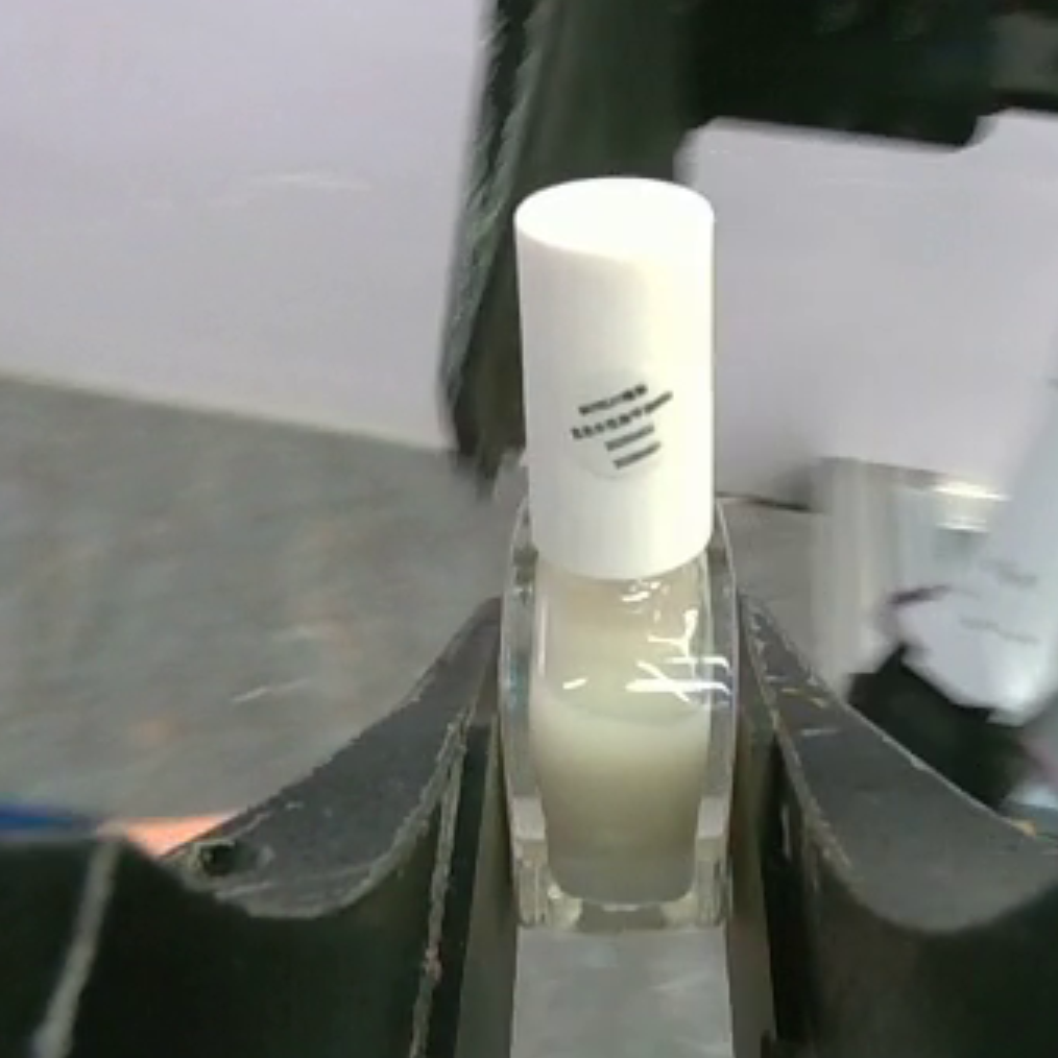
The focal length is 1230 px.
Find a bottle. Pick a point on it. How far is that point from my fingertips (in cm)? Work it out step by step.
Where the fingertips would meet: pixel (627, 625), depth ~ 14.9 cm
Bottle: pixel (618, 599), depth ~ 10.7 cm
Ahead = object depth - fingertip depth = 10.7 - 14.9 = -4.2 cm
Right of the fingertips ~ 0.0 cm
Down from the fingertips ~ -0.7 cm
Total distance = sqrt(ahead**2 + right**2 + down**2) = sqrt((-4.2)**2 + 0.0**2 + (-0.7)**2) = 4.3 cm
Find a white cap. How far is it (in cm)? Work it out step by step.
Location: (611, 248)
Opposite edges: (613, 179), (613, 577)
Apparent span = 577 - 179 = 398 px
True span ~ 3.3 cm
Depth = focal length * true span / apparent span = 1230 * 3.3 / 398 = 10.2 cm
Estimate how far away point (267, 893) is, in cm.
6.6
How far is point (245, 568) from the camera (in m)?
0.761
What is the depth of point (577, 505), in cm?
10.3
